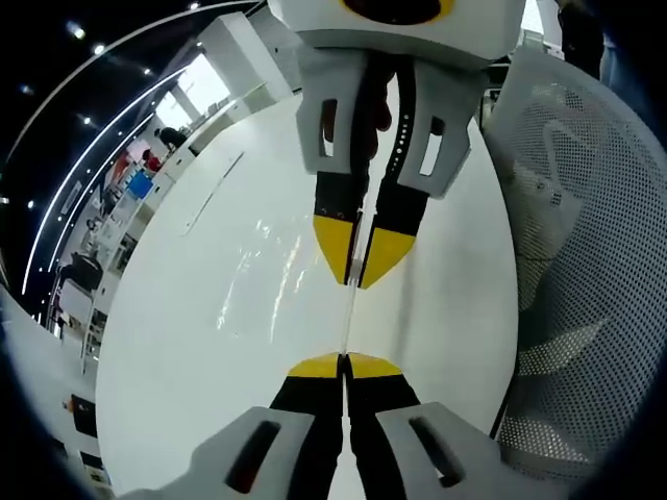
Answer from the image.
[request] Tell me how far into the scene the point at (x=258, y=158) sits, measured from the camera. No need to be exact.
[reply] The depth is 47 cm.
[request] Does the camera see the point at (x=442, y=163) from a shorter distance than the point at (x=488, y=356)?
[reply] yes
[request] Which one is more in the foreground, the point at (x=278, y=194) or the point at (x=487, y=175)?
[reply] Closer: the point at (x=487, y=175)
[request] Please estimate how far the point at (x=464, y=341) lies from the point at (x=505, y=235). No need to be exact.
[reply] About 11 cm apart.
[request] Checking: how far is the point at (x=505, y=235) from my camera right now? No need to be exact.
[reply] That's 16 cm.
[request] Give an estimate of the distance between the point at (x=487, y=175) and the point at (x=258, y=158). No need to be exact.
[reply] Best guess: 47 cm.
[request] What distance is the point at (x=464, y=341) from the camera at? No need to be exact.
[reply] The depth is 14 cm.
